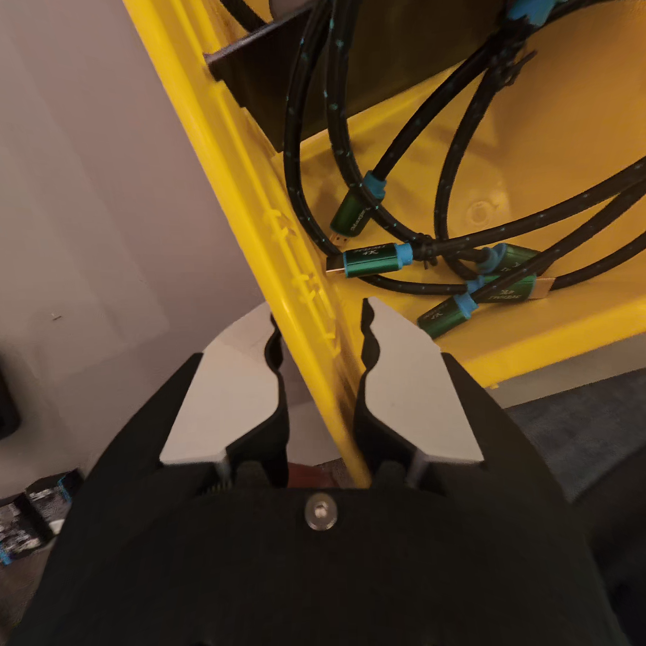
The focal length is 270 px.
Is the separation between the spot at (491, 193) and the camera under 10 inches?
Yep

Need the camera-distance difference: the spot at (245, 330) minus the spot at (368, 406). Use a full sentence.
Relative to the camera, the spot at (245, 330) is deeper than the spot at (368, 406) by 1.2 inches.

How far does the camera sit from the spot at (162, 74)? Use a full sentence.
The range from the camera to the spot at (162, 74) is 2.5 inches.

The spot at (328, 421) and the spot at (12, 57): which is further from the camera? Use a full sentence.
In terms of distance to the camera, between the spot at (328, 421) and the spot at (12, 57) the larger belongs to the spot at (12, 57).

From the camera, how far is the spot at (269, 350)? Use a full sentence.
The distance between the lens and the spot at (269, 350) is 3.7 inches.

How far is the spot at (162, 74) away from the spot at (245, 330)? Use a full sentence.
A straight line from the spot at (162, 74) to the spot at (245, 330) would be 2.9 inches long.

